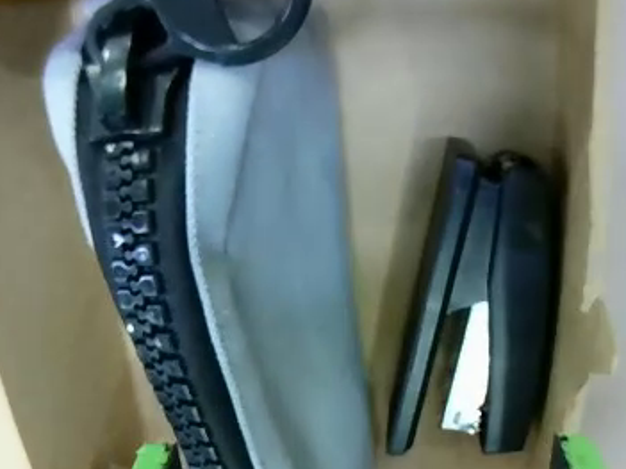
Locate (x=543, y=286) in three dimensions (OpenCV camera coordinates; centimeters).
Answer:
(7.9, 1.7, 21.3)

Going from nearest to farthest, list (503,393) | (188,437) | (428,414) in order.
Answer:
1. (188,437)
2. (503,393)
3. (428,414)

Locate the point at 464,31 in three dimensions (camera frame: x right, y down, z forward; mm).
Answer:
(52, -72, 217)

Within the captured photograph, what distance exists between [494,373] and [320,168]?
0.324ft

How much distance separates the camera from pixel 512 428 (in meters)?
0.23

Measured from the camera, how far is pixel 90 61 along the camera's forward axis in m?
0.16

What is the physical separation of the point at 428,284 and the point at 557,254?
46 millimetres

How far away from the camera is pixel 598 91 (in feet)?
0.46

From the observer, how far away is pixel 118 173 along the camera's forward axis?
163 mm

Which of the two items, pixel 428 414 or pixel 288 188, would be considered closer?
pixel 288 188

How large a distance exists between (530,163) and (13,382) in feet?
0.64

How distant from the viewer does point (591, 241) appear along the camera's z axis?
0.518ft

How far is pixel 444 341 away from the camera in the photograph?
0.831 ft

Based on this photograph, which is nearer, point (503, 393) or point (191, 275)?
point (191, 275)

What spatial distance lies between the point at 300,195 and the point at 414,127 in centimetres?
5.9

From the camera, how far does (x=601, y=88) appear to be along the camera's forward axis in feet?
0.46

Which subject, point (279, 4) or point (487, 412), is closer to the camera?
point (279, 4)

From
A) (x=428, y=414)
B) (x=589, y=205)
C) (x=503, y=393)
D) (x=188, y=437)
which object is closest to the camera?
(x=589, y=205)

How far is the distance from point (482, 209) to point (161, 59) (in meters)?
0.12

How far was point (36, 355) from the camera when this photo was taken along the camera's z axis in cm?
22.1

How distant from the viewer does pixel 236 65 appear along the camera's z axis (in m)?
0.15

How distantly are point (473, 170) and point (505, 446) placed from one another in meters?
0.11

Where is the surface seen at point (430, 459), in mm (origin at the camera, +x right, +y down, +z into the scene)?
(53, 101, 277)
